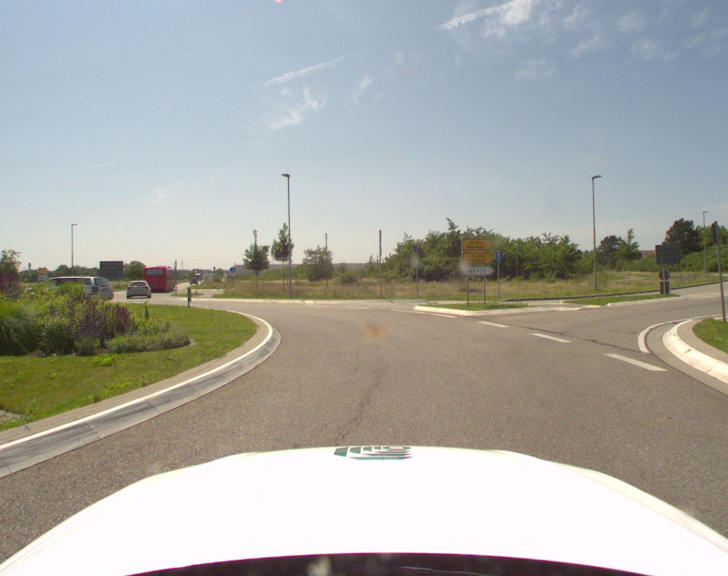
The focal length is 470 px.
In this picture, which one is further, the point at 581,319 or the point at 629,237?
the point at 629,237

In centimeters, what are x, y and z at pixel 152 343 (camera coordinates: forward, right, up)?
(807, -362, -92)

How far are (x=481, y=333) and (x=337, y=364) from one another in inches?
210

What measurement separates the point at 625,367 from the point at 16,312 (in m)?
9.78

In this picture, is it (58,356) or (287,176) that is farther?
(287,176)

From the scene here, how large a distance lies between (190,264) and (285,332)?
37850mm

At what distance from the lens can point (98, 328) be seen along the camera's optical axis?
807cm

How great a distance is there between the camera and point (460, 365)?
7.76 meters

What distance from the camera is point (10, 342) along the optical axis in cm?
731

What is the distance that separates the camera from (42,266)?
30472 millimetres

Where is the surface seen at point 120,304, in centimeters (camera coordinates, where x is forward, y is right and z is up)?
(923, -477, -31)

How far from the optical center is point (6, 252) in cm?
5306

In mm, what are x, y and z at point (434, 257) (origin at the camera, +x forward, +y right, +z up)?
(67077, 10076, 4413)

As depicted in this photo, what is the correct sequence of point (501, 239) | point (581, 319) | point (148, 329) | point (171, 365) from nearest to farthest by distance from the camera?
point (171, 365) < point (148, 329) < point (581, 319) < point (501, 239)

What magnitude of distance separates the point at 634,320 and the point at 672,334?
4854mm

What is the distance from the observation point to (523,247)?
6689 centimetres

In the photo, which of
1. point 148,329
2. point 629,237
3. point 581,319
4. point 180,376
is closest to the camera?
point 180,376

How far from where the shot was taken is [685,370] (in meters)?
7.22

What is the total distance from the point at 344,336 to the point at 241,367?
168 inches

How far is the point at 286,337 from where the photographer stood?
11.4 m

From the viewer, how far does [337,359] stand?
821cm

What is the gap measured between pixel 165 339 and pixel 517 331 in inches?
333

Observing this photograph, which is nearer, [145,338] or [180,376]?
[180,376]
